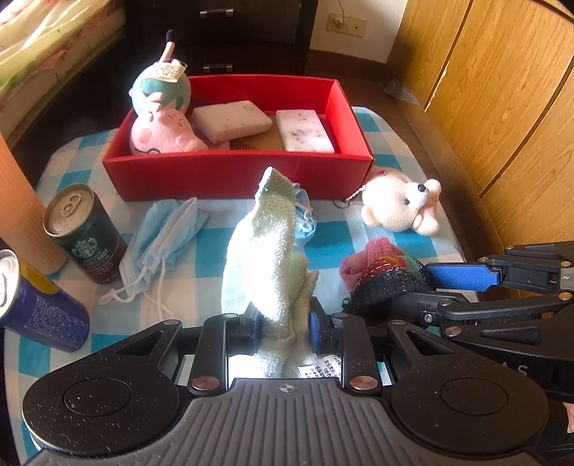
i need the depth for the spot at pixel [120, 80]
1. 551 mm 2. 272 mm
1
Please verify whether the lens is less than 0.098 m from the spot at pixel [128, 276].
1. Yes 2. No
2
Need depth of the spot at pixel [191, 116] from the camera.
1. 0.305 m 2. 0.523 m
1
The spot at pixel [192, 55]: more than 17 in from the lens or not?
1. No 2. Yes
2
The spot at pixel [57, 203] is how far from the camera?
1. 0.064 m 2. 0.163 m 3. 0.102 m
2
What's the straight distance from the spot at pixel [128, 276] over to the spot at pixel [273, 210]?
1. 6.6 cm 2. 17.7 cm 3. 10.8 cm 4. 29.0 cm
2
